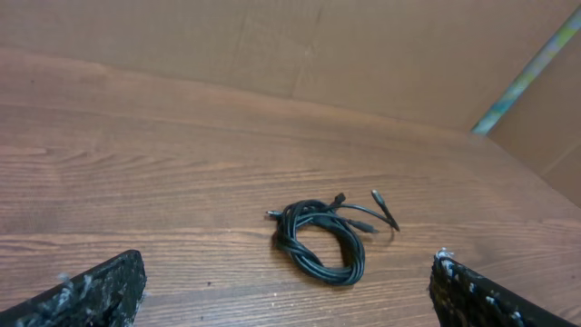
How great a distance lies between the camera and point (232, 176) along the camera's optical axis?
0.411 m

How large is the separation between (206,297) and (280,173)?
0.733 feet

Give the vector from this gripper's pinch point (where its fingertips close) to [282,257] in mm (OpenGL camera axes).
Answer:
(-9, -73, -241)

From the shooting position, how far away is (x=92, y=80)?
478 mm

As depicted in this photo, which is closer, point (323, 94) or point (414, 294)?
point (414, 294)

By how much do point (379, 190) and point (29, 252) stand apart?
461 mm

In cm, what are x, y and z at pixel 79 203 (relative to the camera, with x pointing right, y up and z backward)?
(-21.8, -4.1, -30.1)

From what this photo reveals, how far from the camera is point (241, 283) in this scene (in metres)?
0.294

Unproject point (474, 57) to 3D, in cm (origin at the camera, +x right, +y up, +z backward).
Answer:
(49.1, 28.5, -78.4)

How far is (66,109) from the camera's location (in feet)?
1.325

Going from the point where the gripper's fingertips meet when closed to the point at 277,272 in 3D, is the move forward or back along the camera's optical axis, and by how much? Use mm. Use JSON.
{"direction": "forward", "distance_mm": 223}

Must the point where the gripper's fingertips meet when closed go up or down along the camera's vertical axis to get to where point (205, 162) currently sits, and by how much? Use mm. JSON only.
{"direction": "up", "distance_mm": 36}

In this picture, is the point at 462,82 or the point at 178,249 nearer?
the point at 178,249

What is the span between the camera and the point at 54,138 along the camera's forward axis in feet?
1.171

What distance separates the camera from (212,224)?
33.8cm

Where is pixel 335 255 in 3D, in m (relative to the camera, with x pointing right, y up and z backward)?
(0.054, -0.113, -0.364)

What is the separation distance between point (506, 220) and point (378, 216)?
0.341 meters

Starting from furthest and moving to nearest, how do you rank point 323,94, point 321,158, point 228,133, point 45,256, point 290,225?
point 323,94, point 321,158, point 228,133, point 290,225, point 45,256

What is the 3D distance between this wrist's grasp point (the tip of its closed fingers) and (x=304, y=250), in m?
0.234

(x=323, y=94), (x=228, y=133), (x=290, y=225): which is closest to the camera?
(x=290, y=225)

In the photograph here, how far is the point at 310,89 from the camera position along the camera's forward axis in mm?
693

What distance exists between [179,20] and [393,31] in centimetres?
45.6

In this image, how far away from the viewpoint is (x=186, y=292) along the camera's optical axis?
0.270 m

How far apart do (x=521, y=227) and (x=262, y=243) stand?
0.551 metres

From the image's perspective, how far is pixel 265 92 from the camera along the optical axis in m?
0.662

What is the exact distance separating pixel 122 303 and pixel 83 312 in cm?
1.6

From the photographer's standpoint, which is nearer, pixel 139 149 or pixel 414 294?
pixel 414 294
